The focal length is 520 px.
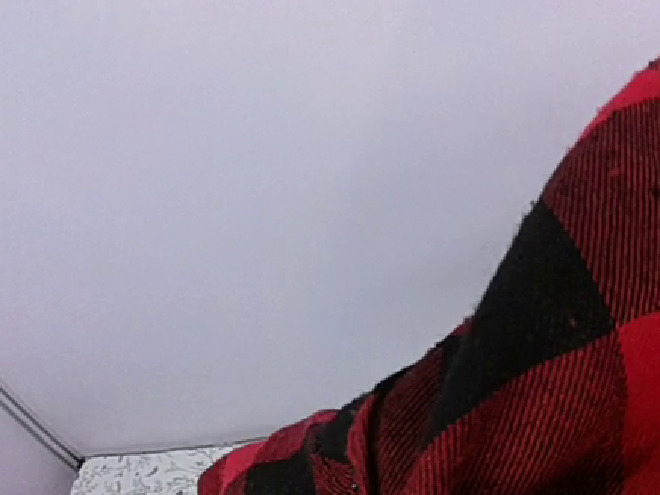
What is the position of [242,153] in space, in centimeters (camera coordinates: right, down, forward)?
(-8.5, -9.0, 49.0)

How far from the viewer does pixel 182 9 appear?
16.35 inches

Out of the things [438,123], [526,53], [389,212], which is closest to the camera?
[526,53]

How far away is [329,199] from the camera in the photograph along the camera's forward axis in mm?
504

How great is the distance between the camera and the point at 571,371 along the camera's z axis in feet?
0.23

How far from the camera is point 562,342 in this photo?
0.235 ft

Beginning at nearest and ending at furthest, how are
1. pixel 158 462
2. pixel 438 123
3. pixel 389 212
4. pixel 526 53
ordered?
pixel 526 53 → pixel 438 123 → pixel 389 212 → pixel 158 462

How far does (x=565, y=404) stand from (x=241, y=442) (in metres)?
0.78

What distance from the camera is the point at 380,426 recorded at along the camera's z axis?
0.297 ft

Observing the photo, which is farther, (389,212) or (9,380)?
(9,380)

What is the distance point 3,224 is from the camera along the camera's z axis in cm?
59.0

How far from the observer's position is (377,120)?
0.45 m

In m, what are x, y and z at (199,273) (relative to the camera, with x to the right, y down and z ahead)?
(-0.151, 0.029, 0.583)

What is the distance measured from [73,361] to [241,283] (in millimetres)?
358

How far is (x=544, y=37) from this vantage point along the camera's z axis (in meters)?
0.38

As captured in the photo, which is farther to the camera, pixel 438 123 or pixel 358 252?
pixel 358 252

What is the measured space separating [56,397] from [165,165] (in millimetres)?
547

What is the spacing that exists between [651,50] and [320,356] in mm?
502

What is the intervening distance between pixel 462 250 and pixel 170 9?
368mm

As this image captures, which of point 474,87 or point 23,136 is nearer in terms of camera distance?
point 474,87

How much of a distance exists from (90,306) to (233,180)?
305 millimetres

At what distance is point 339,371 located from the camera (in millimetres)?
644

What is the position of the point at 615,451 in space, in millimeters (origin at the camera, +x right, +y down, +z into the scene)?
(47, 34, 71)
